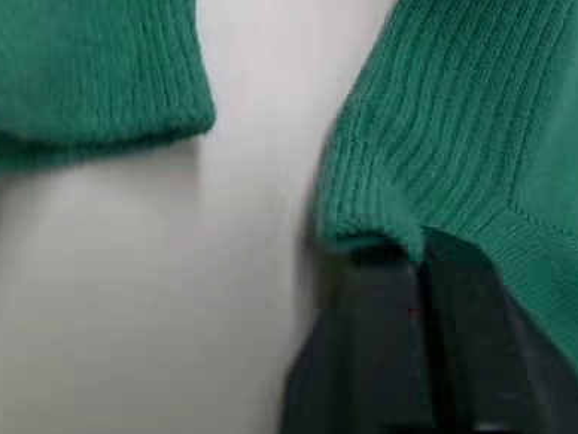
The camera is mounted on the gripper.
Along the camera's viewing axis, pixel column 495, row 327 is 0.07m out.
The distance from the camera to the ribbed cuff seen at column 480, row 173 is 0.10m.
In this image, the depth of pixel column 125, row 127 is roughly 0.08m.
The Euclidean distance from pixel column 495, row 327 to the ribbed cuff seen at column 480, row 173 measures 0.05m.
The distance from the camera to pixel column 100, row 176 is 0.08m.
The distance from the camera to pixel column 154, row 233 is 0.09m.
